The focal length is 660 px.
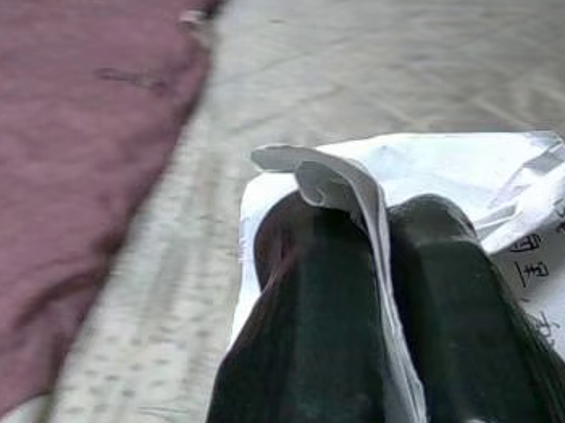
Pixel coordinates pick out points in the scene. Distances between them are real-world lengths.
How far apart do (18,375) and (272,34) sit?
559 millimetres

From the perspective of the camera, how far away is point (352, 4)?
3.091ft

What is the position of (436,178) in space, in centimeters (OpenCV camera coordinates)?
(2.5, -0.5, 10.7)

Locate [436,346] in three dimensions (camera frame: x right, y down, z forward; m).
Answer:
(0.015, 0.013, 0.064)

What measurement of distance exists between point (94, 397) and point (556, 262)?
420 millimetres

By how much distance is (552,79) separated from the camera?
803 millimetres

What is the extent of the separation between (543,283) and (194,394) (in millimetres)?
396

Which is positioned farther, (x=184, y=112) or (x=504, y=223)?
(x=184, y=112)

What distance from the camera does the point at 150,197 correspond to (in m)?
0.623

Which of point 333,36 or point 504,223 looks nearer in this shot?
point 504,223

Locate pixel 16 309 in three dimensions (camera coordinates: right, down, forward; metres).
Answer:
(-0.189, 0.070, 0.483)

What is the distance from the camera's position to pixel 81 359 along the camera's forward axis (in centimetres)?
49.3

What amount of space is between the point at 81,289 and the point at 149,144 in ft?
0.622

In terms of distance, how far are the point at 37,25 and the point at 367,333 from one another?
0.863 metres

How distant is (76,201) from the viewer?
1.903 feet

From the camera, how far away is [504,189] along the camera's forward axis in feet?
0.350

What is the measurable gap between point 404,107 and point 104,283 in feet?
1.283

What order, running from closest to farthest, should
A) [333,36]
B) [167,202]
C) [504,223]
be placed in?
[504,223]
[167,202]
[333,36]

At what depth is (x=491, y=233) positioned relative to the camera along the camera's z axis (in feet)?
0.352

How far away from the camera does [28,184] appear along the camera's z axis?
1.968 feet

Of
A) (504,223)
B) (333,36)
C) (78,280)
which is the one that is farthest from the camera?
(333,36)

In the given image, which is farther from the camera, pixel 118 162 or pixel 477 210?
pixel 118 162

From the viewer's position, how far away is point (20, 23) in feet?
2.725
